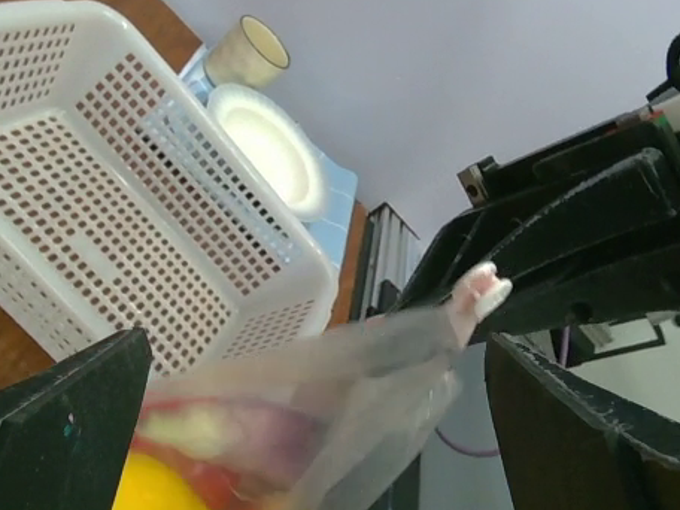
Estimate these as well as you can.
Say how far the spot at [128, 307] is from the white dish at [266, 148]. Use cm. 34.8 centimetres
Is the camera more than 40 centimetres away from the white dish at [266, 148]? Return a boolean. true
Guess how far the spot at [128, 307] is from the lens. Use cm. 49.9 centimetres
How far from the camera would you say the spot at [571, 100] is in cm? 87.1 centimetres
